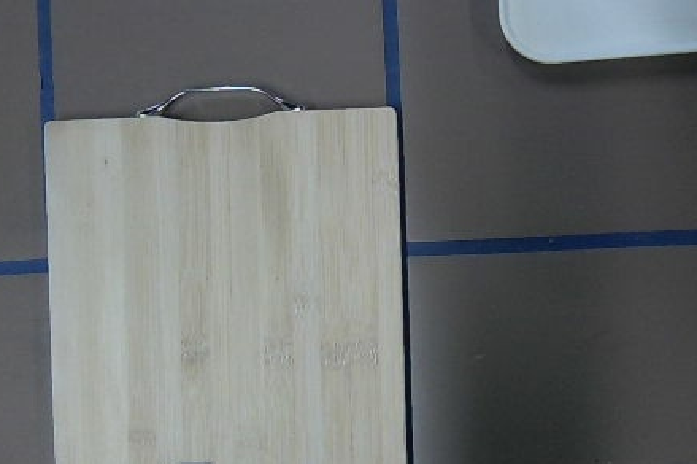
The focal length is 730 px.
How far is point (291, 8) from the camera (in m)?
0.50
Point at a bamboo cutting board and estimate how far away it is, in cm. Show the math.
Position in the image: (226, 253)
Edge pixels: (53, 366), (402, 357)
Size in the image = sqrt((402 - 53)^2 + (366 - 357)^2) = 349 px
True size ≈ 24.6 cm
Distance = focal length * true size / size in the image = 730 * 24.6 / 349 = 51.5 cm
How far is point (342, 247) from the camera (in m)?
0.50
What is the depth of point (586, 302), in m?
0.49
